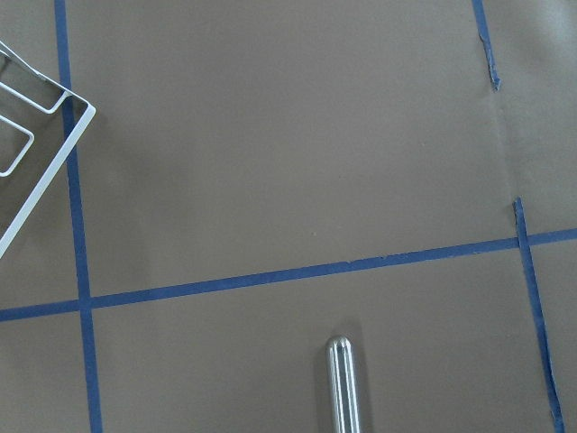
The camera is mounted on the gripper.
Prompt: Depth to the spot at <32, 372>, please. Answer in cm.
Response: approx. 35.6cm

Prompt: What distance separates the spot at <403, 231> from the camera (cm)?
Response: approx. 38.6cm

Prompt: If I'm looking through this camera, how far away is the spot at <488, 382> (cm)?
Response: approx. 37.6cm

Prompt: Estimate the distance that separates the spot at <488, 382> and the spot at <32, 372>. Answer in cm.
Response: approx. 39.8cm

